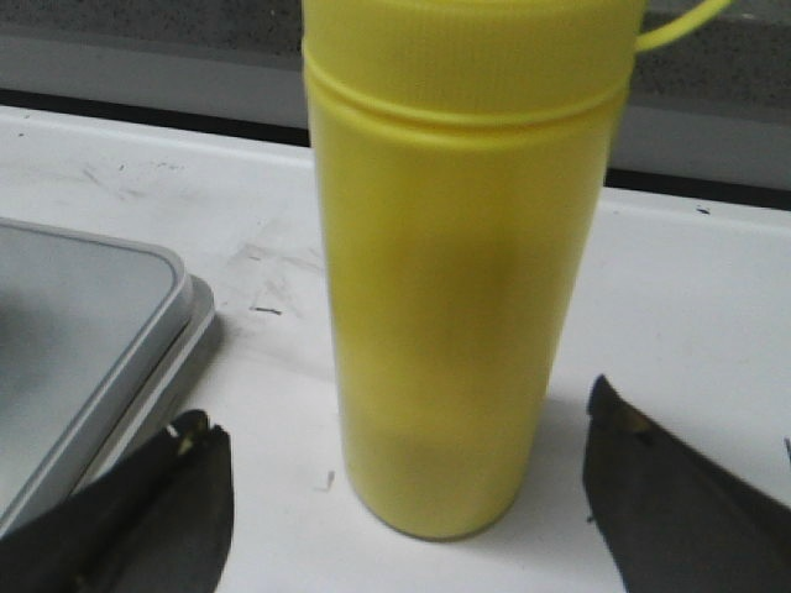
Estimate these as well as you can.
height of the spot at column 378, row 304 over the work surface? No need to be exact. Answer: 10 cm
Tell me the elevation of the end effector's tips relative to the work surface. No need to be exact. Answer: 9 cm
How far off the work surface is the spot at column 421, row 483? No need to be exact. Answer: 3 cm
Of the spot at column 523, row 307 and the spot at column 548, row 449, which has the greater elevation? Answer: The spot at column 523, row 307
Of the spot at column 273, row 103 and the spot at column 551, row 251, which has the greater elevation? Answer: The spot at column 551, row 251
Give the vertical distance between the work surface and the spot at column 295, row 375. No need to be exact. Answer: 0 cm
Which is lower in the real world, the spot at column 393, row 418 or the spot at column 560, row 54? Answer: The spot at column 393, row 418
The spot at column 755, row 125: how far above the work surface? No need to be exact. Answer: 5 cm
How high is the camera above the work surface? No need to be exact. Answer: 19 cm
